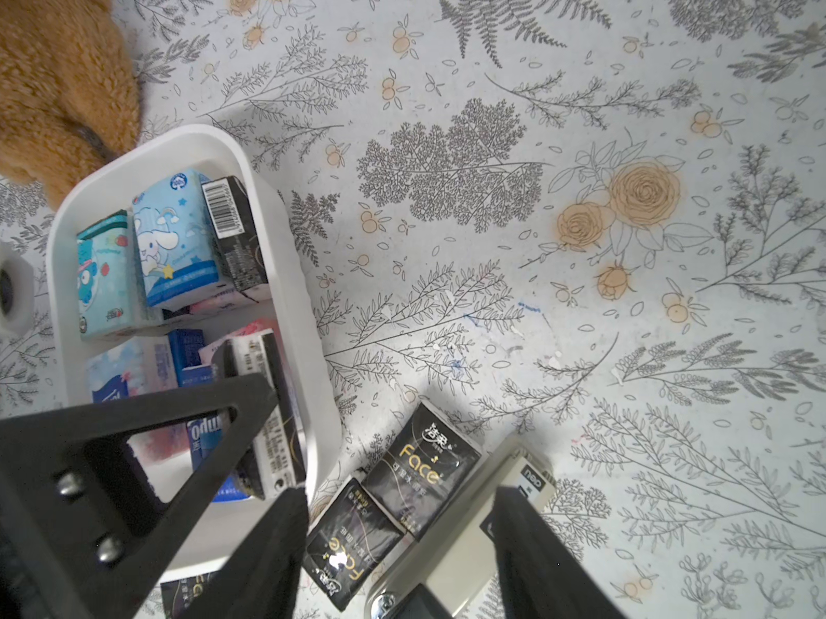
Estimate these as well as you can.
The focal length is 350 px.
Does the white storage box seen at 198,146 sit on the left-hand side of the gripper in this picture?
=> yes
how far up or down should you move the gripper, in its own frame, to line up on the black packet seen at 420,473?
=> 88 millimetres down
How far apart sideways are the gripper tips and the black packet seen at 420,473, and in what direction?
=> 11 millimetres to the right
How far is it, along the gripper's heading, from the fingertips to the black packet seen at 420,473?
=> 83 millimetres
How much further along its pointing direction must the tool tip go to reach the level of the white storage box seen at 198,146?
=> 184 millimetres
